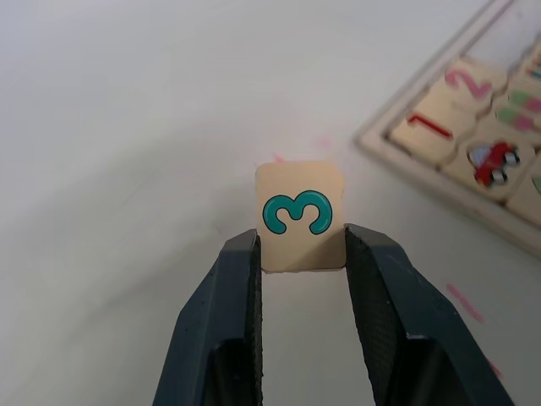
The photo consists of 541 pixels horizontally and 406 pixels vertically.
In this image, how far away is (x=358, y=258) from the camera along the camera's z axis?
0.284ft

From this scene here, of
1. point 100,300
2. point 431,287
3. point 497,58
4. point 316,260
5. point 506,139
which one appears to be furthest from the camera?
point 497,58

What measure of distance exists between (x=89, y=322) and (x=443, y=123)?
0.173 m

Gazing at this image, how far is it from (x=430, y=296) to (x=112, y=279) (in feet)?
0.382

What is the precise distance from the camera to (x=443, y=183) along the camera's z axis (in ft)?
0.465

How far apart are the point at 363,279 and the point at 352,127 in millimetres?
102

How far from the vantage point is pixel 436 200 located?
142 millimetres

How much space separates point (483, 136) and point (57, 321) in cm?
19.4

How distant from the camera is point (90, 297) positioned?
5.05 inches

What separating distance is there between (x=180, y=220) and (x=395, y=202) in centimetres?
9.3

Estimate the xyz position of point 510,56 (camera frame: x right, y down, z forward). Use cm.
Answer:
(12.9, -7.8, 17.8)

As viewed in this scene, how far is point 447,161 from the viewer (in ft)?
0.475

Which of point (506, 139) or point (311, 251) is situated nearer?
point (311, 251)

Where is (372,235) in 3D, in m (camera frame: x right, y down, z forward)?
(0.027, 0.009, 0.089)

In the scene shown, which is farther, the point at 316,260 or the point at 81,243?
the point at 81,243

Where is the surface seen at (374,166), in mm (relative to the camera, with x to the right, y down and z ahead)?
(48, -16, 153)

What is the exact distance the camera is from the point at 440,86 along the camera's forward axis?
0.549ft

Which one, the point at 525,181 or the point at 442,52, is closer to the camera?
the point at 525,181

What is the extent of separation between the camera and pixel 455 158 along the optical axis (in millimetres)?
145

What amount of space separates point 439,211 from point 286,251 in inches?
3.09

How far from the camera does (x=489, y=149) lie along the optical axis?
0.146 m

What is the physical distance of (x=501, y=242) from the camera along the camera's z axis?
13.1cm

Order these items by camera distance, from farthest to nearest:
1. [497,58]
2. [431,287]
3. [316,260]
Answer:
[497,58] → [316,260] → [431,287]
